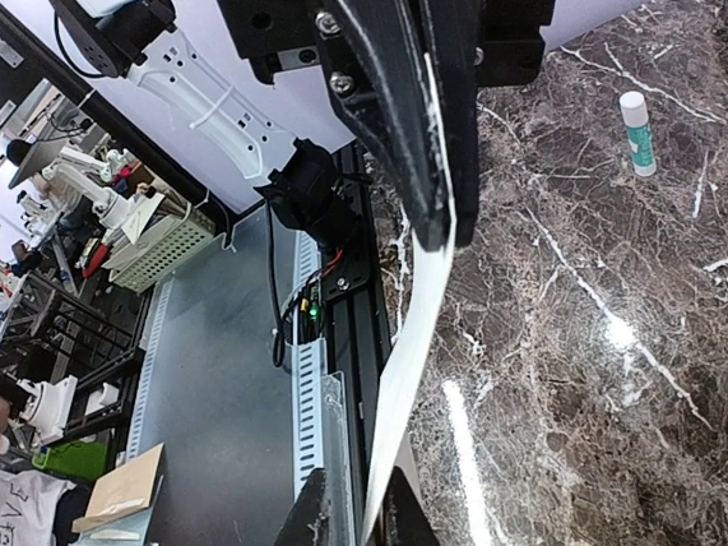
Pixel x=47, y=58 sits 19.6in from the camera.
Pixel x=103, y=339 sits 101.2in from the camera.
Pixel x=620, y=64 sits 17.9in from the camera.
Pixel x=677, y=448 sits 9.3in from the camera.
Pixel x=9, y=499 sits 25.3in from the camera.
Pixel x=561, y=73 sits 20.1in from the camera.
